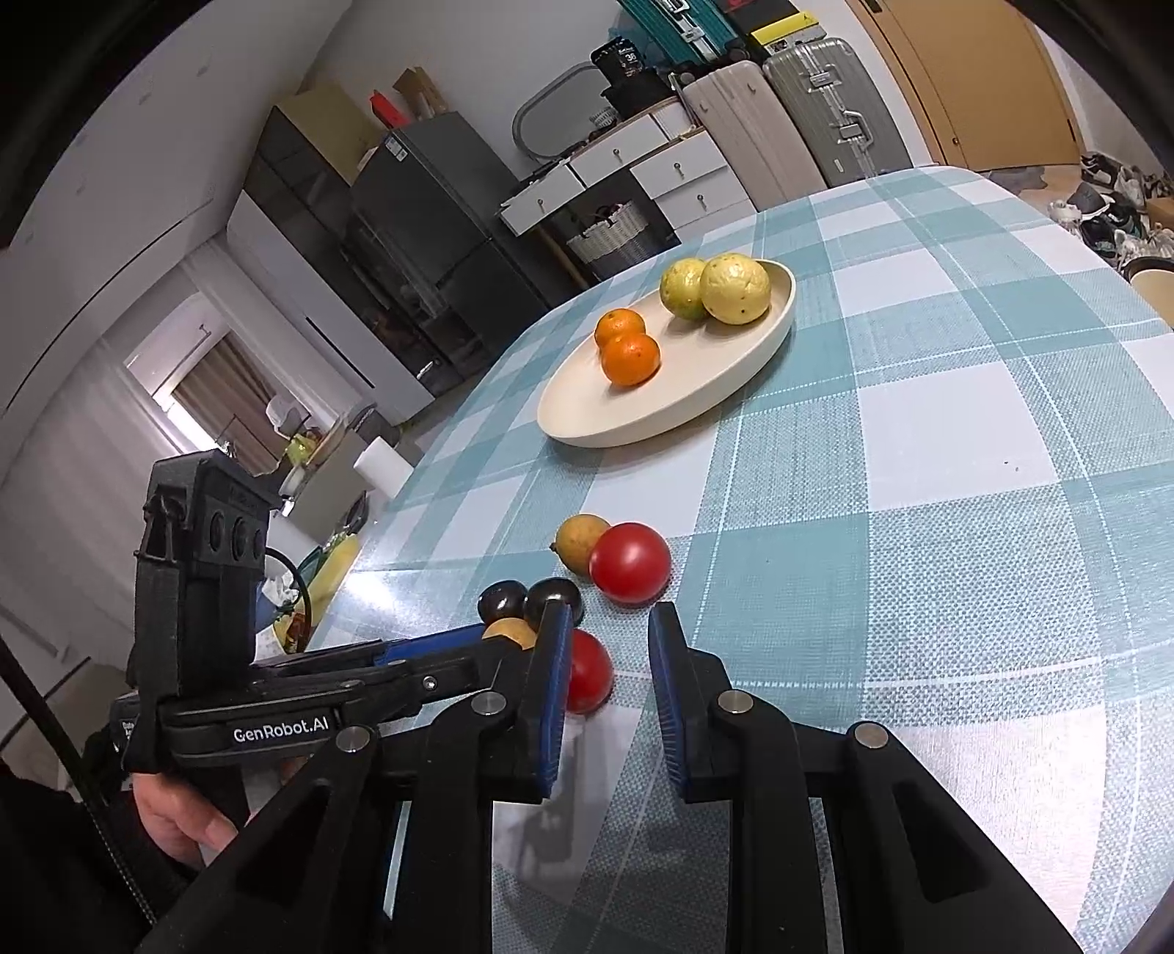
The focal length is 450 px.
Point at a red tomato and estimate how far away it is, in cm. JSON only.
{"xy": [629, 561], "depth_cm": 15.7}
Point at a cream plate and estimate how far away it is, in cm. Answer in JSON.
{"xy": [706, 359], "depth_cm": 26.0}
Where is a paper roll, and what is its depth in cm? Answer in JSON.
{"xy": [381, 465], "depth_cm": 69.9}
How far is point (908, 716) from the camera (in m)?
0.088
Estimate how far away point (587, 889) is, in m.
0.101
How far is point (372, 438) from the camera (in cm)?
164.8
